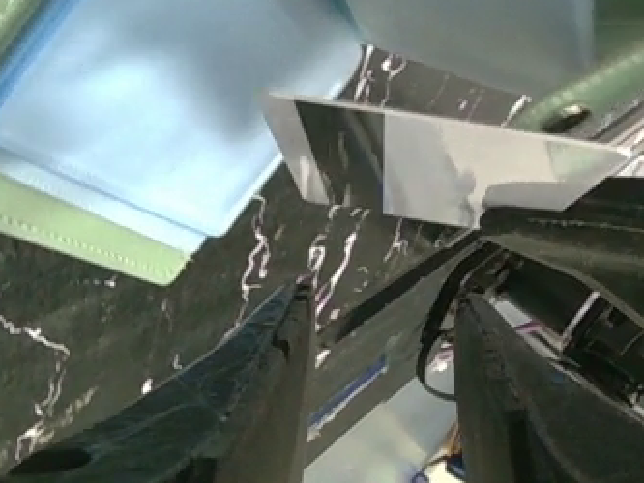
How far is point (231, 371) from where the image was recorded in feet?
0.34

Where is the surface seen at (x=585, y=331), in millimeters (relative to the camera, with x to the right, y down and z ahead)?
(170, 58, 528)

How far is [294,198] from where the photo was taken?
26.6 centimetres

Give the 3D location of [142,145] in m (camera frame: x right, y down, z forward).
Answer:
(-0.036, -0.019, 0.171)

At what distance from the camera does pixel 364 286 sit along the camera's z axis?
0.38 m

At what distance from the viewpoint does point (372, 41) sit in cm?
20.7

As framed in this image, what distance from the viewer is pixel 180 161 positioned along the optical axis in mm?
186

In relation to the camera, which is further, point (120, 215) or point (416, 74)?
point (416, 74)

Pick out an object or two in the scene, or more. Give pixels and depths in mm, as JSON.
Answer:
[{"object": "card holder", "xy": [169, 60], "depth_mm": 162}, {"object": "thin silvery credit card", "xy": [420, 161], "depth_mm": 151}]

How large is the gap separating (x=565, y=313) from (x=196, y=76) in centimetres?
41.7

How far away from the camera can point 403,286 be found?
1.407 feet

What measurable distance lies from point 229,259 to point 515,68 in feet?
0.38

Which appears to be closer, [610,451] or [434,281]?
[610,451]

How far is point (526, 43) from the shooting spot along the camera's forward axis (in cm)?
16.1

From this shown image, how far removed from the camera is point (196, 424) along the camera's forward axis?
8.7 centimetres

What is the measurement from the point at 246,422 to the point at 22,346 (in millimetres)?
131

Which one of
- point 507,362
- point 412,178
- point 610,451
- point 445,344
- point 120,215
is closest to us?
point 610,451

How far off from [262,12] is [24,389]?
4.43 inches
